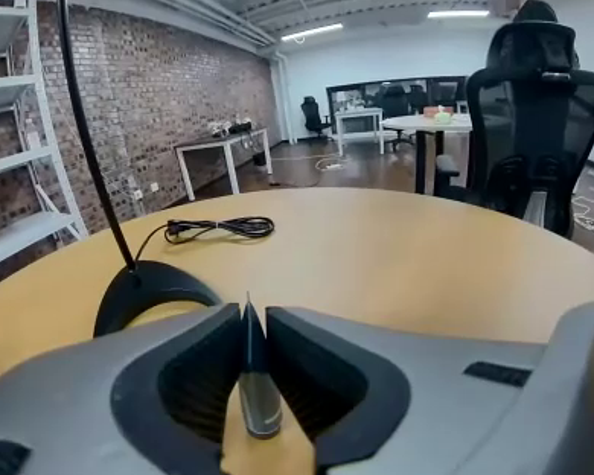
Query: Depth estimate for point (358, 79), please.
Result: Estimated at 430.7 centimetres.
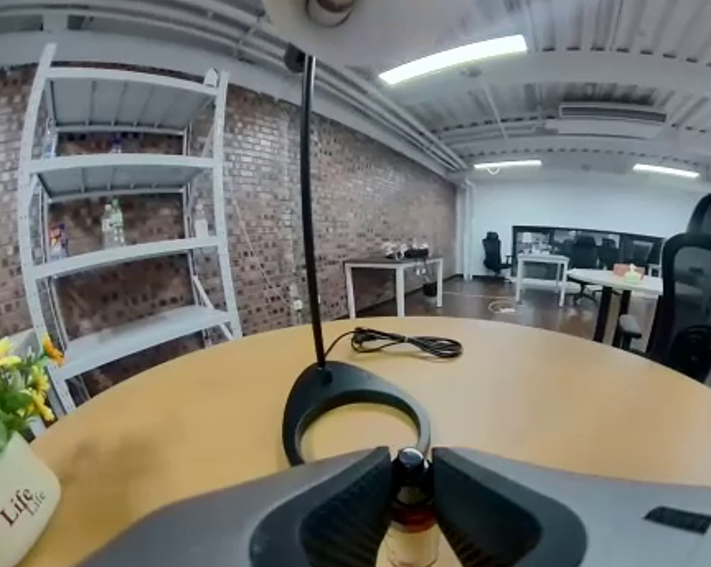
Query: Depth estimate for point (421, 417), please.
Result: Estimated at 22.4 centimetres.
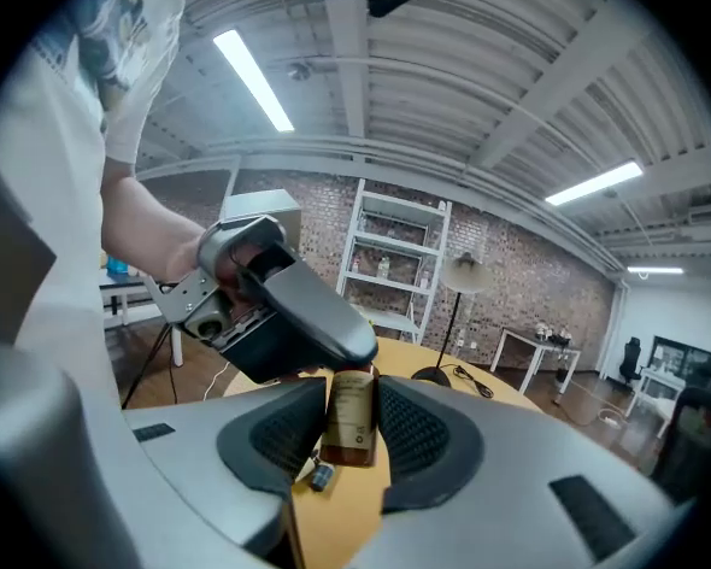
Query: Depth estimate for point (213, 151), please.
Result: Estimated at 223.2 centimetres.
